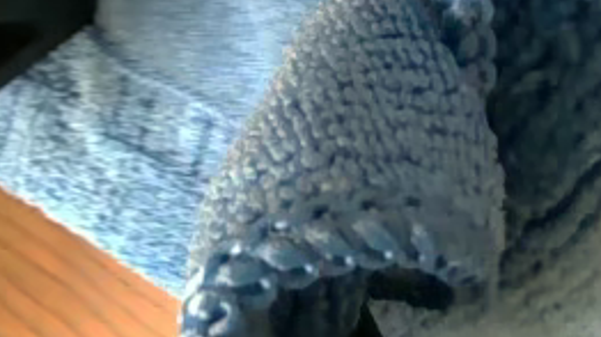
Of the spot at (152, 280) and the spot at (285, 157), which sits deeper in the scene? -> the spot at (152, 280)
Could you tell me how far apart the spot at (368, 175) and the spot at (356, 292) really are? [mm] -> 15 millimetres
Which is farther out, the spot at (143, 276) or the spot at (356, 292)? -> the spot at (143, 276)
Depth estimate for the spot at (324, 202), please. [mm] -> 72 millimetres
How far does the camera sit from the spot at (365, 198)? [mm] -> 73 millimetres
